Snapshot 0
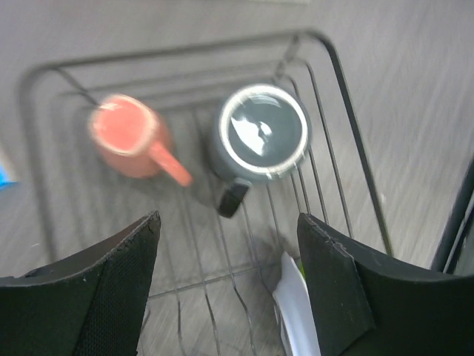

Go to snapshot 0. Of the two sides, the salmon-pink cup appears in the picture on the left.
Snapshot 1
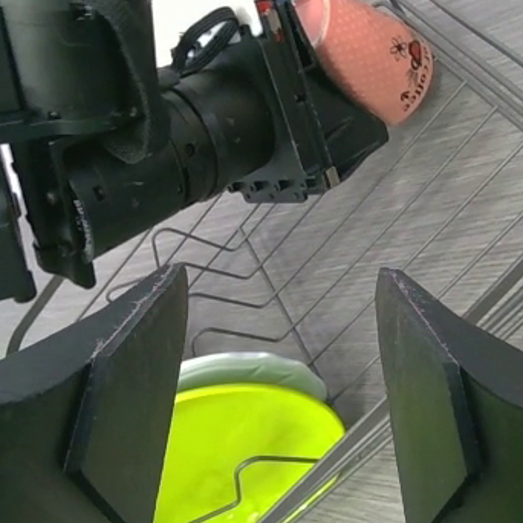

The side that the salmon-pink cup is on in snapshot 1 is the right.
